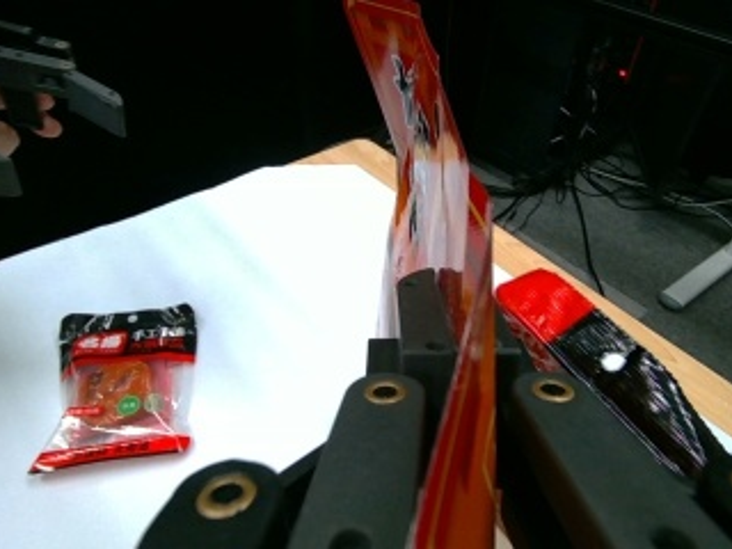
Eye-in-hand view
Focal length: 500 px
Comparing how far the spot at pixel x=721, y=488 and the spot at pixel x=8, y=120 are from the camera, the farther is the spot at pixel x=8, y=120.
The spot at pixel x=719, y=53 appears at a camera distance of 0.883 m.
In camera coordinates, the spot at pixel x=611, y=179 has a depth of 1.873 m.
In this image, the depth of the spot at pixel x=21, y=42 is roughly 0.311 m.
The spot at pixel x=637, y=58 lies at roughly 1.778 m from the camera.
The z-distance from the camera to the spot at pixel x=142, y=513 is 0.367 m.
